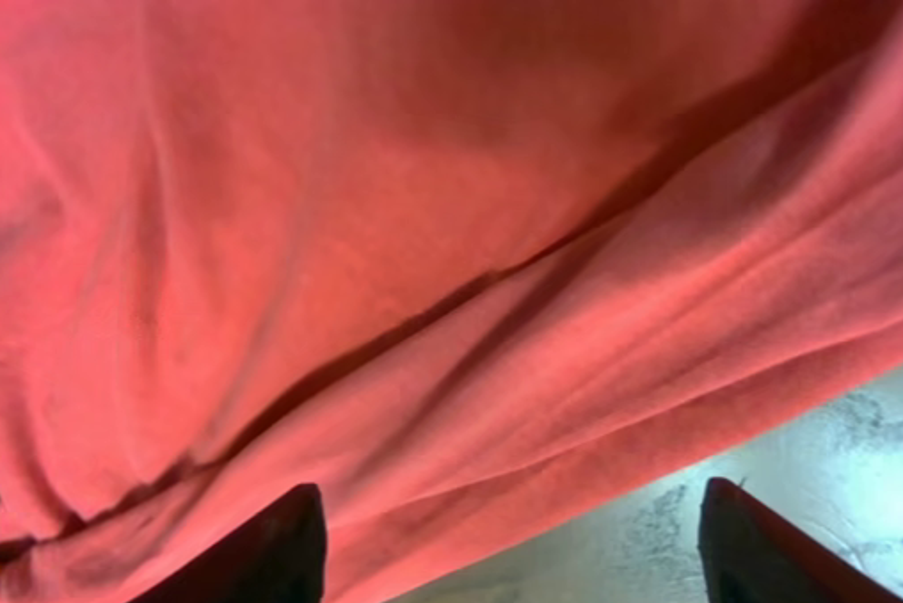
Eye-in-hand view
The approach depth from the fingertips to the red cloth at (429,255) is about 10 cm.
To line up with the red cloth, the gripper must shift left.
